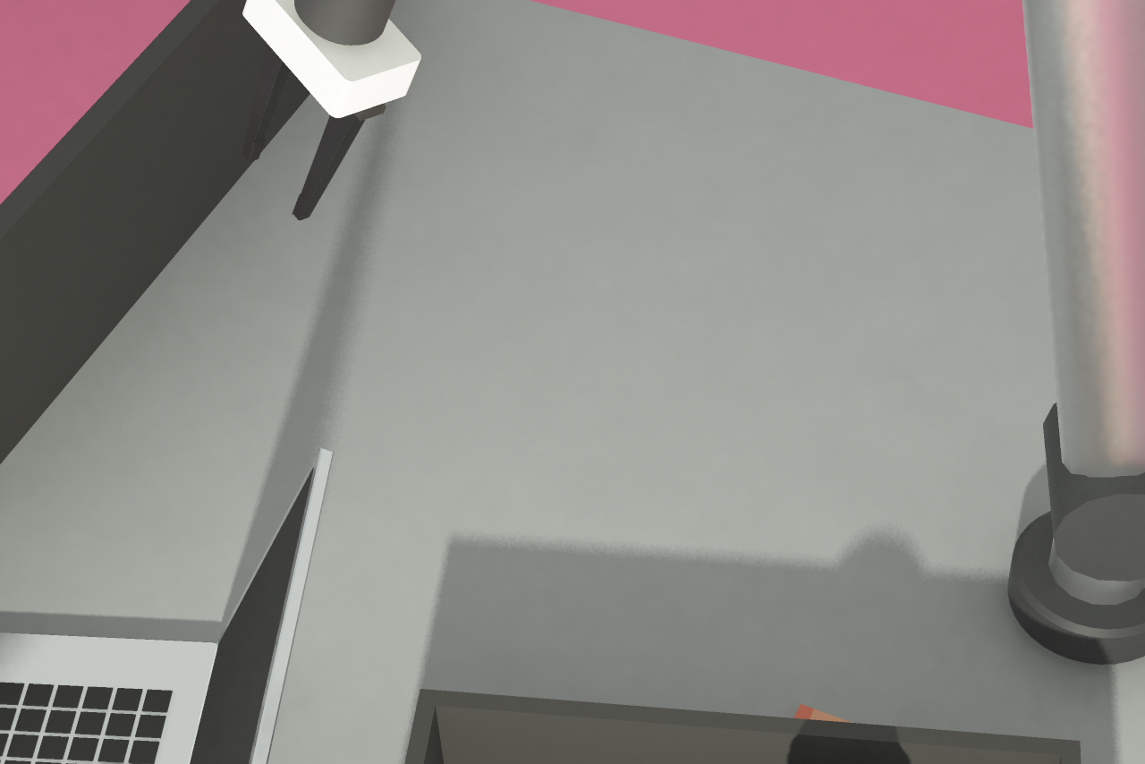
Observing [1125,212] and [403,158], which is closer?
[1125,212]

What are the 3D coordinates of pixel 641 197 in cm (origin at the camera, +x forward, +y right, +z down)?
(170.4, 5.3, -14.2)

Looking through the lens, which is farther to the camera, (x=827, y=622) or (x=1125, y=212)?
(x=827, y=622)

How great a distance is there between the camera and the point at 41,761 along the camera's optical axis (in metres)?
1.36

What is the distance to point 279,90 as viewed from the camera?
3.888 feet

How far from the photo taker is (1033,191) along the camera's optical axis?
169.0cm

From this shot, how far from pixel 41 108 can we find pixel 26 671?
6.646 feet

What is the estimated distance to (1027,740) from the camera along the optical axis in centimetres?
126.1

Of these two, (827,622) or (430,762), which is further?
(827,622)

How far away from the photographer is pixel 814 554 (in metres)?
1.46

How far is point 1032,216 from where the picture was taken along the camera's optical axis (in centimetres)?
167.2

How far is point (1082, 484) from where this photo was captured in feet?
4.26

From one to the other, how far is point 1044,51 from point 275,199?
0.78 metres

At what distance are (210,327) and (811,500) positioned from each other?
462 millimetres

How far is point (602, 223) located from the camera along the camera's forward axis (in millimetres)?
1685

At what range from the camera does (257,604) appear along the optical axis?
1.30 metres

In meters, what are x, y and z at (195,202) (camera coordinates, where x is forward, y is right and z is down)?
(1.685, -0.286, -0.136)

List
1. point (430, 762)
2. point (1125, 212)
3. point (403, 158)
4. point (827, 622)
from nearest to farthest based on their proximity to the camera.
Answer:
point (1125, 212) < point (430, 762) < point (827, 622) < point (403, 158)

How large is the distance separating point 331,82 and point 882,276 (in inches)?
25.04

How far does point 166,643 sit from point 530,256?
16.77 inches

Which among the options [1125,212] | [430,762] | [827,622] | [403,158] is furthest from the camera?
[403,158]

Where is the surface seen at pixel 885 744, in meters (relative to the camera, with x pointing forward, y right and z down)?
(1.267, 0.178, 0.207)

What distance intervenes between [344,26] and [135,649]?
0.49m
